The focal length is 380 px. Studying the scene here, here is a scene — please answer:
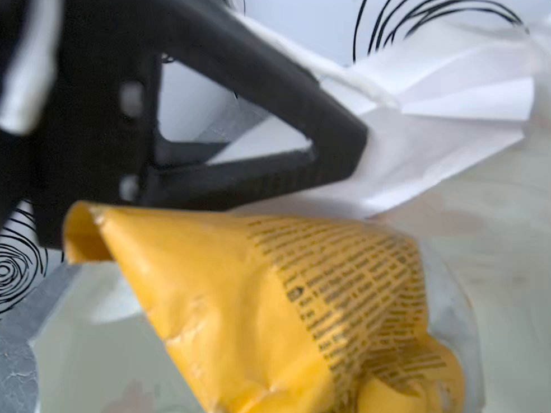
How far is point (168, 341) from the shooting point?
65 millimetres

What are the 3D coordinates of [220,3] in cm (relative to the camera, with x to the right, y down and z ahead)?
(-1.3, -4.4, 9.4)

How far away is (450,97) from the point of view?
101 mm

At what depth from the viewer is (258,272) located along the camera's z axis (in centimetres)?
7.1

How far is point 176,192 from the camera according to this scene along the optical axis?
10.2 centimetres

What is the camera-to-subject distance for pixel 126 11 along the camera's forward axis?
0.240 feet

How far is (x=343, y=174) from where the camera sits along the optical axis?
0.113 m

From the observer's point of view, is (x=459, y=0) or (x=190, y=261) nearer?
(x=190, y=261)

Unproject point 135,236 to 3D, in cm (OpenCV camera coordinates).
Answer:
(-2.6, 0.6, 7.0)

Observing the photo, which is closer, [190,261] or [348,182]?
[190,261]

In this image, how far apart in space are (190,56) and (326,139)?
0.133 ft

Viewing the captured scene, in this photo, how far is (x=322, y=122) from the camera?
0.333 feet

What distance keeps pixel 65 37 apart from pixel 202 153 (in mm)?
48

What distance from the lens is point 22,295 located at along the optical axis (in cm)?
61.7

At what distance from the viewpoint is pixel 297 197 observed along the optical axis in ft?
0.387

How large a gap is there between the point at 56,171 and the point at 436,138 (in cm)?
9.7

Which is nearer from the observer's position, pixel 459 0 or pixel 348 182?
pixel 348 182

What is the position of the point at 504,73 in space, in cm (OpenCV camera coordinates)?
(5.7, -3.0, 9.8)

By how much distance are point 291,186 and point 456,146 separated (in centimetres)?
4.7

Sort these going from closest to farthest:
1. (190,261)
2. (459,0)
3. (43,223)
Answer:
(190,261) < (43,223) < (459,0)

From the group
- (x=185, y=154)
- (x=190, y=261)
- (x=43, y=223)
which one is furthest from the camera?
(x=185, y=154)

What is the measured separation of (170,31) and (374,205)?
0.245 feet

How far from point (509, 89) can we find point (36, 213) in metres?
0.120
